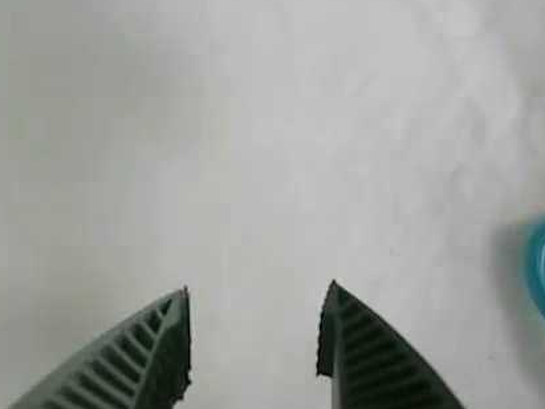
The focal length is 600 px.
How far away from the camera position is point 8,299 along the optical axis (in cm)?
22.1

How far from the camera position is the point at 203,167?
21.6 cm

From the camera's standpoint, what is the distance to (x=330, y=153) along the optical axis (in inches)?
8.38

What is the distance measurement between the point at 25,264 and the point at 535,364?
0.18 meters

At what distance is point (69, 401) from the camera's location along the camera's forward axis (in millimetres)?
92

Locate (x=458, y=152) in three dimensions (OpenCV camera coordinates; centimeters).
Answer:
(6.3, -1.8, 21.1)

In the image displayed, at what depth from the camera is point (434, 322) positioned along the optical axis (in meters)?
0.21

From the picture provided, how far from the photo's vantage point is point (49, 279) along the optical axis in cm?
22.0

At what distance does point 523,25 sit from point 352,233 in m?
0.09

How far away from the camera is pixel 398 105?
0.21 meters

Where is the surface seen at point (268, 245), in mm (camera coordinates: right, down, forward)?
(-1, 14, 215)

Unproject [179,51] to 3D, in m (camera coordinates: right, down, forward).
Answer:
(-0.034, -0.056, 0.215)

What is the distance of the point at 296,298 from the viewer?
0.21 meters

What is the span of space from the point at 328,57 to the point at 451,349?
0.11 meters

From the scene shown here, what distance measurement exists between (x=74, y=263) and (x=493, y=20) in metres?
0.17

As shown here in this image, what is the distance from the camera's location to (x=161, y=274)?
0.22 m

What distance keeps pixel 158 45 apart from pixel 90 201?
2.47 inches

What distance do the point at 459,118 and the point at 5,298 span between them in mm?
177
